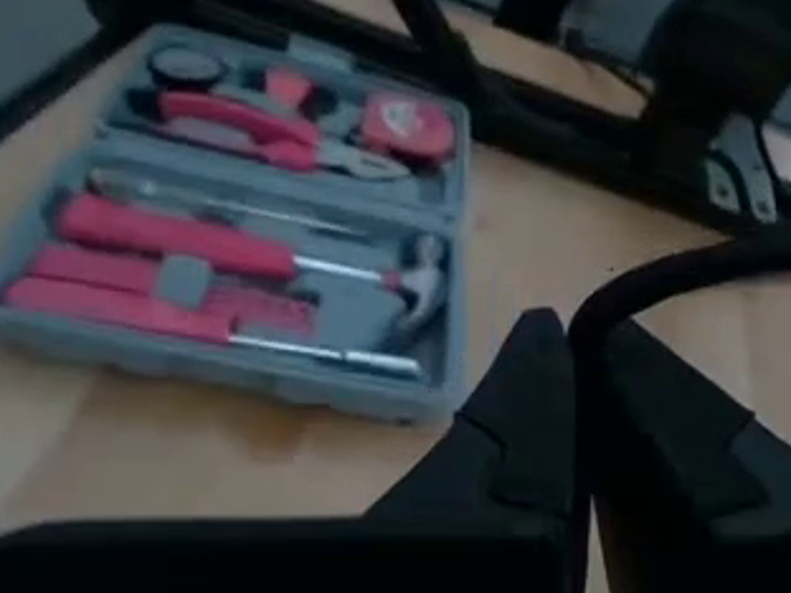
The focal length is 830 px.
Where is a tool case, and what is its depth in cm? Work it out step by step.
Pixel: (229, 254)
Opposite edges: (53, 176), (462, 252)
Size in the image = sqrt((462 - 53)^2 + (252 - 176)^2) = 416 px
Real size: about 20.0 cm
Depth = focal length * real size / size in the image = 830 * 20.0 / 416 = 39.9 cm
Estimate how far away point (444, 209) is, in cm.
46.2
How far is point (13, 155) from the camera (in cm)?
41.7
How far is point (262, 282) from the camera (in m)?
0.388
